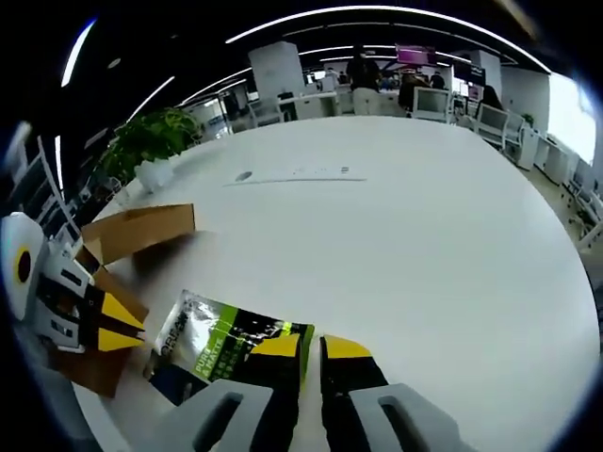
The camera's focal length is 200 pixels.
Question: How much is the distance from the packet near (221, 347) to the potted plant near (155, 141) (millimeters)? Answer in a sentence.
Answer: In the real scene, the packet near (221, 347) and the potted plant near (155, 141) are separated by 652 millimeters, point to point.

Question: Depth of the box near (142, 232) from the viewer (millimeters)? Answer in a sentence.
Answer: From where the picture was taken, the box near (142, 232) is about 171 millimeters away.

Question: Which is at less depth: the potted plant near (155, 141) or the packet near (221, 347)? Answer in a sentence.
Answer: The potted plant near (155, 141) and the packet near (221, 347) differ in depth, and the closer of them is the packet.

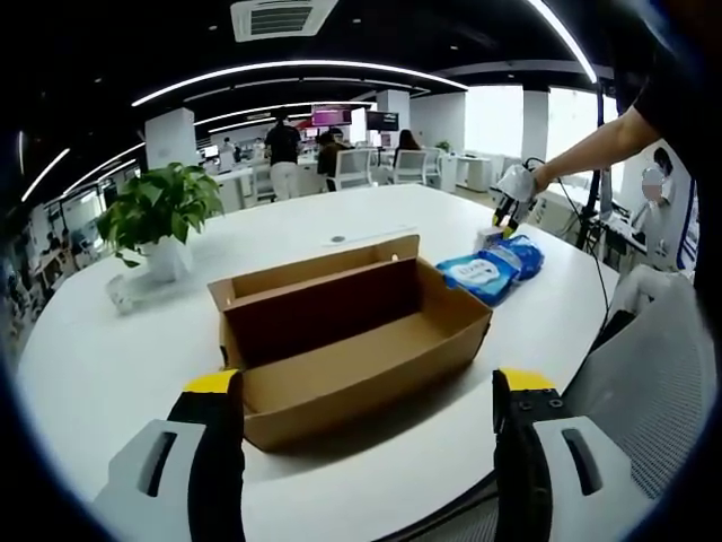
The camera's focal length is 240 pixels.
Question: How much is the distance from the shoe box near (350, 338) to the spot at (514, 407) (millimeters)? Answer in a sentence.
Answer: In the real scene, the shoe box near (350, 338) and the spot at (514, 407) are separated by 283 millimeters, point to point.

Question: Depth of the spot at (205, 349) from the viewer (millimeters)? Answer in a sentence.
Answer: From where the picture was taken, the spot at (205, 349) is about 300 millimeters away.

Question: Which is at less depth: the spot at (514, 407) or the shoe box near (350, 338)? Answer in a sentence.
Answer: The spot at (514, 407) and the shoe box near (350, 338) differ in depth, and the closer of them is the spot at (514, 407).

